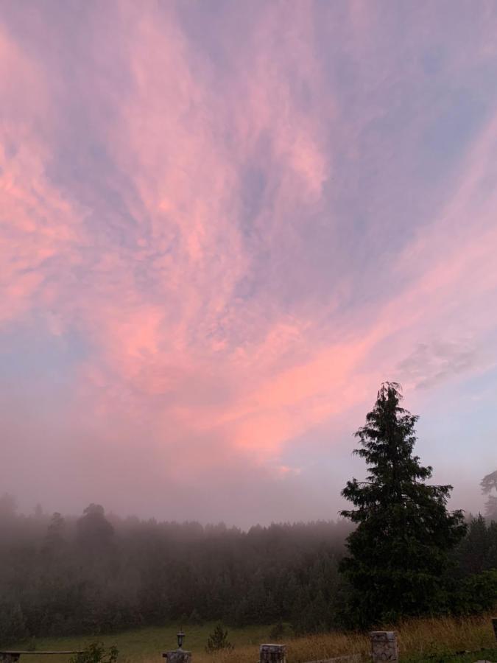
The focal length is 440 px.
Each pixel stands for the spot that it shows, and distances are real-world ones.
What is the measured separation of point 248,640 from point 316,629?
22.1 metres

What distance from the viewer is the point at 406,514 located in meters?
22.4

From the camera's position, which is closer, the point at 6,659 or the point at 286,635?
the point at 6,659

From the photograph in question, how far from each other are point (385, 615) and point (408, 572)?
89.5 inches

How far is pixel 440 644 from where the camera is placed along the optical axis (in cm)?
1497

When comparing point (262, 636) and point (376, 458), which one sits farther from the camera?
point (262, 636)

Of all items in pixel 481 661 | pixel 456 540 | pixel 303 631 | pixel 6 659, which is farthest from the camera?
pixel 303 631

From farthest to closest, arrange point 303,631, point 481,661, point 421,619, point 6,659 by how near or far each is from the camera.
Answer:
point 303,631
point 421,619
point 6,659
point 481,661

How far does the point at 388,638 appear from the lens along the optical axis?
41.4 feet

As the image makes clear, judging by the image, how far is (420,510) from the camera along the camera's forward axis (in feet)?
75.4

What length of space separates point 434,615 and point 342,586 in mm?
31360

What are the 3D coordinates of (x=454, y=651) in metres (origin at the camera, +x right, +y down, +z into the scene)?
(6.40, 9.94, 13.58)

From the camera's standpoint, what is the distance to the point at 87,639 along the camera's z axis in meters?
78.7

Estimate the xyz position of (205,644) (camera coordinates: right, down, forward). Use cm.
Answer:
(-624, 4578, 6388)

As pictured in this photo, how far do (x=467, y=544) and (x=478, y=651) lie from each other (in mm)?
64054

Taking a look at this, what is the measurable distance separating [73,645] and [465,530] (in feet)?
259

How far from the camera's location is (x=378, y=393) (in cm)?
2730

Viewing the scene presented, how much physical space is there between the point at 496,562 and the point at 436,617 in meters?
50.6

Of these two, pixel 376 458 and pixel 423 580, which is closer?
pixel 423 580

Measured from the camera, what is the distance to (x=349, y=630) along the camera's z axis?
22.5 meters

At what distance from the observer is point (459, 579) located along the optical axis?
2248cm

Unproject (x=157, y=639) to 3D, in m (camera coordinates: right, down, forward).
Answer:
(-15.60, 52.97, 75.31)

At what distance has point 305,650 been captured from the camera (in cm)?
1822
